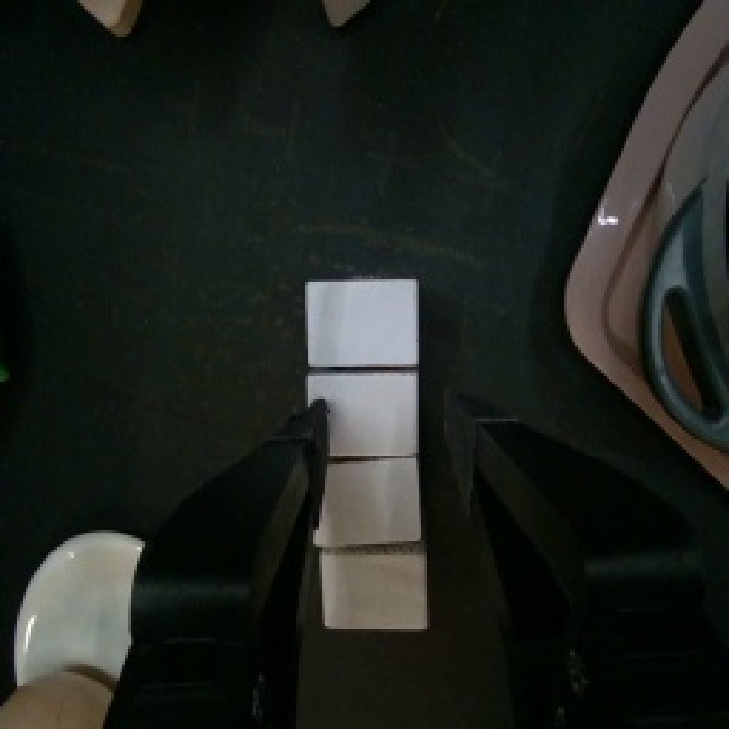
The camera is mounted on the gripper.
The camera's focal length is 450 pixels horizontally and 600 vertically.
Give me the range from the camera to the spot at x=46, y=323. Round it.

around 21 cm

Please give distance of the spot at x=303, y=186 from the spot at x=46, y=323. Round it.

around 14 cm

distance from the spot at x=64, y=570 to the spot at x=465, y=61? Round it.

around 25 cm

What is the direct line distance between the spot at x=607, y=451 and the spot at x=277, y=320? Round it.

around 14 cm

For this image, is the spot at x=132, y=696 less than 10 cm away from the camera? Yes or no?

yes

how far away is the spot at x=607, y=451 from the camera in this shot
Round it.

around 17 cm

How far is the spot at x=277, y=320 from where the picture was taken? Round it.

around 19 cm

